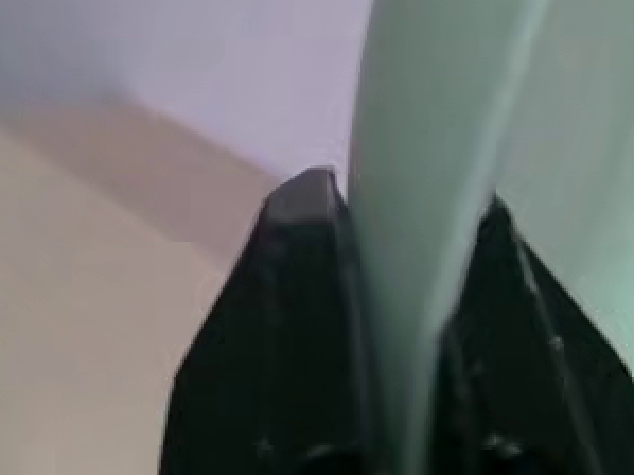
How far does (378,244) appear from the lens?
0.226 ft

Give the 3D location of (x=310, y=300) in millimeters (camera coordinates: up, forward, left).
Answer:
(-5, 66, 1)

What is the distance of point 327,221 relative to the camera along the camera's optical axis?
0.073 meters

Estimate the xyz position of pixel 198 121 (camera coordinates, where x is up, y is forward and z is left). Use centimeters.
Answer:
(11.4, 81.1, 11.6)

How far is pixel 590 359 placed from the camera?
0.213ft

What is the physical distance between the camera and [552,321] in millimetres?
65

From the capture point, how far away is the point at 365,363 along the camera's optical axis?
0.062 meters

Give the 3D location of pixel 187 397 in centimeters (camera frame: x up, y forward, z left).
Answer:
(-1.2, 6.2, 0.9)

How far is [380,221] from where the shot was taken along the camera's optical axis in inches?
2.69

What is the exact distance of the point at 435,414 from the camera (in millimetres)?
67

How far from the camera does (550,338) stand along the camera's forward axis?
0.211ft

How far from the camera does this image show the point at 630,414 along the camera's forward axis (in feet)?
0.210
